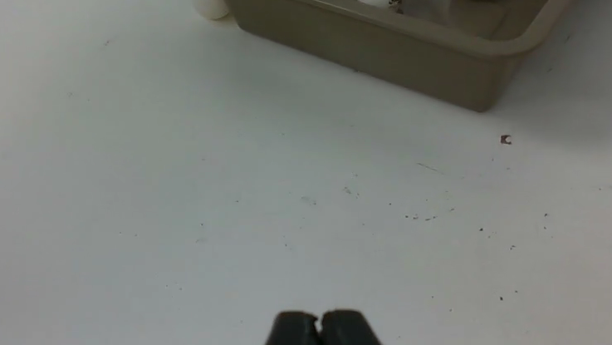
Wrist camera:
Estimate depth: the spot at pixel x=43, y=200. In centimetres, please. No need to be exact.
Roughly 57 centimetres from the viewpoint.

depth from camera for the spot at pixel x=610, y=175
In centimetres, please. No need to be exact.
That's 54 centimetres.

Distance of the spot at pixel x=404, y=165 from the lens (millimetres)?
The depth is 562 millimetres.

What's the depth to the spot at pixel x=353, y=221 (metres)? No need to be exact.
Its depth is about 0.53 metres.

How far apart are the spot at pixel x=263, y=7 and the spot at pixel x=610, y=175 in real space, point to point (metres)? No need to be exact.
That's roughly 0.30 metres.

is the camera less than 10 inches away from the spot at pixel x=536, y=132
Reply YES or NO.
NO

